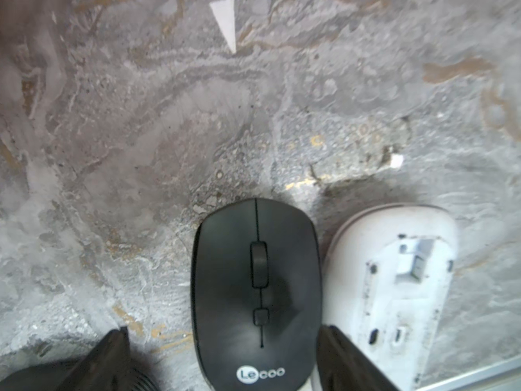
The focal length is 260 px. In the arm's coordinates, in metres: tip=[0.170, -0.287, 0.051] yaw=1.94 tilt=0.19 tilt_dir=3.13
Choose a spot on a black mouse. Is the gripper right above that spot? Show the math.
Black mouse: at (256, 264)
Where the gripper would land: (220, 313)
Error right in the image ~ 0.013 m
Error up in the image ~ 0.021 m
Image right, in the arm's axes = (cos(yaw), sin(yaw)) = (cos(1.94), sin(1.94)) = (-0.361, 0.933)
Image up, in the arm's axes = (-sin(yaw), cos(yaw)) = (-0.933, -0.361)
Move = error right * image right + error up * image up = 0.013 * (-0.361, 0.933) + 0.021 * (-0.933, -0.361) = (-0.024, 0.005) m
Target = tip + move = (0.170, -0.287) + (-0.024, 0.005) = (0.146, -0.282) m
Distance to move = sqrt((-0.024)**2 + 0.005**2) = 0.025 m
Lined up (within 0.02 m)? 0.025 >= 0.02, so no
